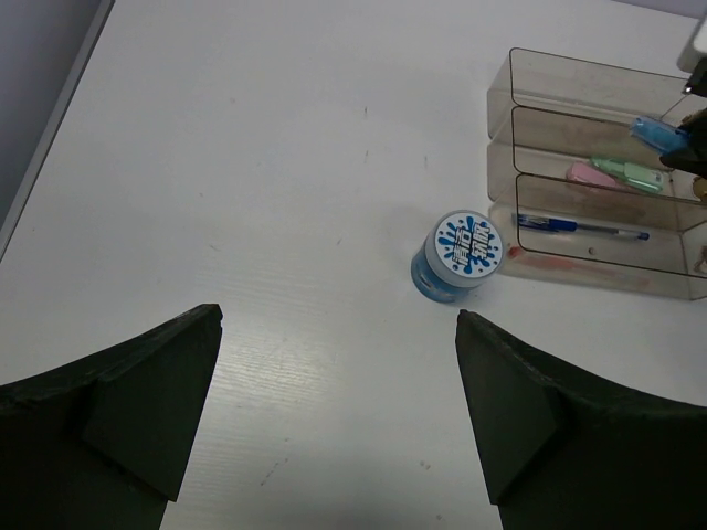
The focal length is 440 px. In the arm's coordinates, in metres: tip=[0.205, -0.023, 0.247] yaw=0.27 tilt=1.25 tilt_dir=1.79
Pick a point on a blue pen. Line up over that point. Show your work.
Blue pen: at (528, 221)
Going straight down, the gripper lands at: (306, 387)
Error right in the image ≈ 0.221 m
Error up in the image ≈ 0.168 m
Image right, in the arm's axes = (cos(yaw), sin(yaw)) = (cos(0.27), sin(0.27)) = (0.964, 0.267)
Image up, in the arm's axes = (-sin(yaw), cos(yaw)) = (-0.267, 0.964)
Move = error right × image right + error up × image up = 0.221 × (0.964, 0.267) + 0.168 × (-0.267, 0.964) = (0.168, 0.221) m
Target = tip + move = (0.205, -0.023) + (0.168, 0.221) = (0.373, 0.198) m
Length of the move = √(0.168² + 0.221²) = 0.278 m
Already lined up (within 0.02 m)? 0.278 ≥ 0.02, so no
